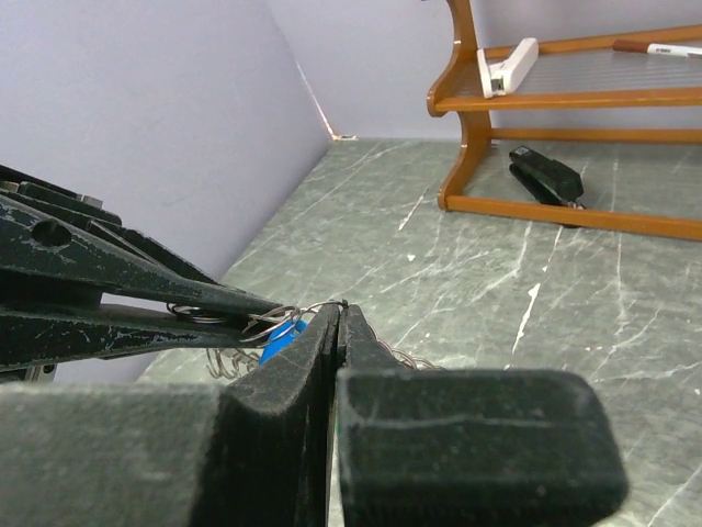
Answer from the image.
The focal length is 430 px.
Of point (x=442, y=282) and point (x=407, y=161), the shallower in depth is point (x=442, y=282).
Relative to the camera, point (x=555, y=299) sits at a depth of 49 cm.
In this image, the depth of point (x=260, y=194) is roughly 84 cm.
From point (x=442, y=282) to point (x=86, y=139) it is 53 cm.
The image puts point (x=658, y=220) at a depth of 49 cm.
